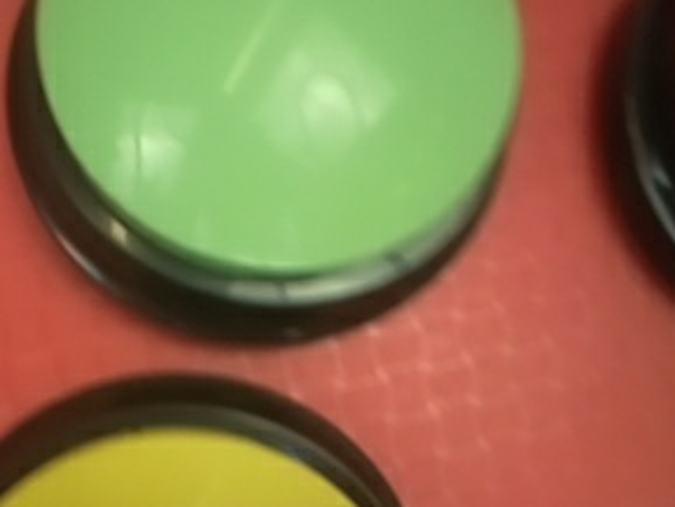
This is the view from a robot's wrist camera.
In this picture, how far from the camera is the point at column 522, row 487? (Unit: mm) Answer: 144 mm.
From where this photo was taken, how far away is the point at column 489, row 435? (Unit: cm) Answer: 14.4 cm.
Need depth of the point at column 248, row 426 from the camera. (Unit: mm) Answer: 113 mm.
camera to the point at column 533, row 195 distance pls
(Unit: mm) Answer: 154 mm.
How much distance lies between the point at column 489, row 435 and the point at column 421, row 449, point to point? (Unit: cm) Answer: 1.3 cm.
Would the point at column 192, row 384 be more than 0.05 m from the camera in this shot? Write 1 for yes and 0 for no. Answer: 1
